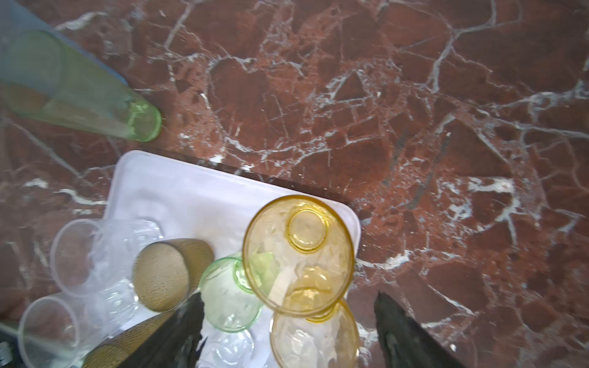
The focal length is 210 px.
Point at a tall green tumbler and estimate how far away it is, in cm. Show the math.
Pixel: (58, 90)
Edges: (60, 125), (99, 66)
Apparent size = √((99 - 60)² + (125 - 66)²) = 71 px
Real size ≈ 7.4 cm
Depth = focal length × real size / apparent size = 210 × 7.4 / 71 = 21.9 cm
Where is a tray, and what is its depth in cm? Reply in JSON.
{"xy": [203, 203], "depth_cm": 31.7}
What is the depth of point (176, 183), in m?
0.325
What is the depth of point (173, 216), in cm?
32.3
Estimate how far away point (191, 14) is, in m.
0.341
